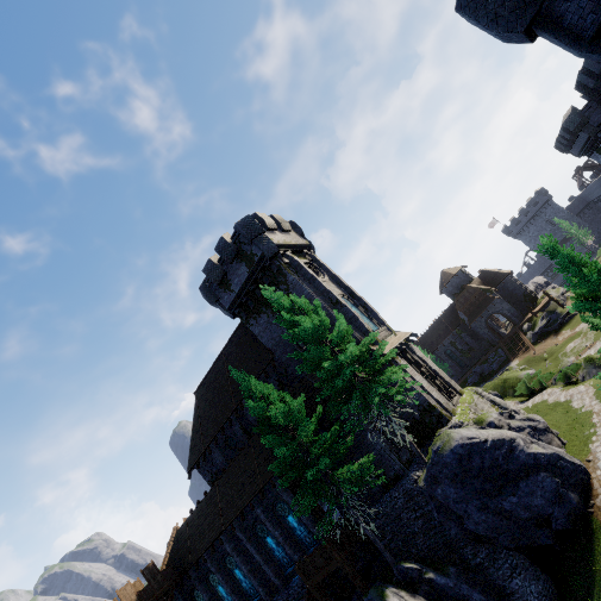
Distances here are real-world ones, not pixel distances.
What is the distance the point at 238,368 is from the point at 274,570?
1504 centimetres

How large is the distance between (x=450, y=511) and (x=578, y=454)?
782 centimetres

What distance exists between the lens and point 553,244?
1557cm

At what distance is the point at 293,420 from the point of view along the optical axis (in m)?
21.2

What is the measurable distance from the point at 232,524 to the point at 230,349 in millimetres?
13787

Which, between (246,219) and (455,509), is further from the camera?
(246,219)

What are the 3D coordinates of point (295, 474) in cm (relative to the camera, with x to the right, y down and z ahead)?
(-24, 940, 2062)

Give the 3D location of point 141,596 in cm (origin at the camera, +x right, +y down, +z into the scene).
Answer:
(-1204, 2243, 2938)

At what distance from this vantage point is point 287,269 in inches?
1102

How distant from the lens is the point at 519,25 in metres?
8.47

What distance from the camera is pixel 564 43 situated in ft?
27.1

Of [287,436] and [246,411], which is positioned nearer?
[287,436]

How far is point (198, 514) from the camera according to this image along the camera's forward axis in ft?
109

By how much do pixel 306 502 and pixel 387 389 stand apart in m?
7.03

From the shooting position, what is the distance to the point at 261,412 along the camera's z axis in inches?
854

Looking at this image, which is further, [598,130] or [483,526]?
[598,130]

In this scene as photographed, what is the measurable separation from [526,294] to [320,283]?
43528 millimetres

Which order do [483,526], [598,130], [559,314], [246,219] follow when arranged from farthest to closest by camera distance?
[559,314] > [598,130] > [246,219] > [483,526]

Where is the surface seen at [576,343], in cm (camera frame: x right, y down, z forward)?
(3065, 478, 4101)

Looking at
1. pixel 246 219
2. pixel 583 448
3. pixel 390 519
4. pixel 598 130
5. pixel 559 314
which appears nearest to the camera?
pixel 583 448

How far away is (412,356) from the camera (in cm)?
2759

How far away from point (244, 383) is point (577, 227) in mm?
78016

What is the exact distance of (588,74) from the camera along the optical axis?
25.6 m
